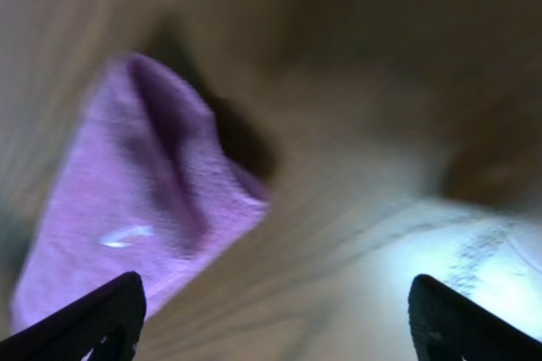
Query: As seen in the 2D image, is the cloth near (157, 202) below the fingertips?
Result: No.
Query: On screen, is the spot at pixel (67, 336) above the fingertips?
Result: No.
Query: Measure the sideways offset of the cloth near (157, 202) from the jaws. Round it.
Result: Maybe 5 centimetres left.
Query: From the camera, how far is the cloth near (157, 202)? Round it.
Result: About 14 centimetres.
